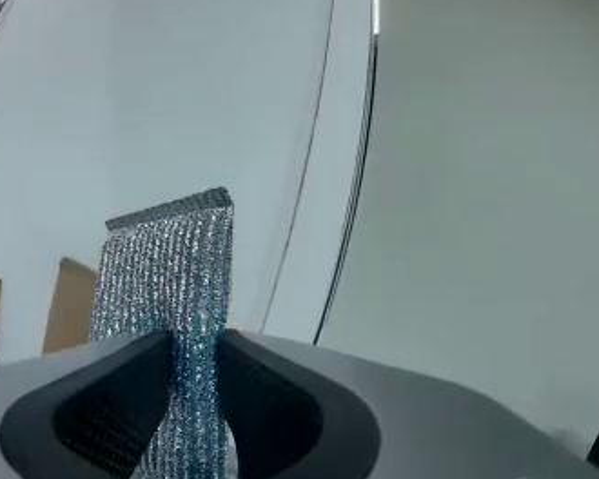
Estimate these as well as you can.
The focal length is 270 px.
Distance from pixel <35, 175> to pixel <11, 93>? Use centimeters. About 60.6 cm
Quick one: depth of pixel <195, 9>? Use centimeters. About 63.4 cm
For this image, determine the depth of pixel <84, 46>. Use centimeters. About 66.3 cm
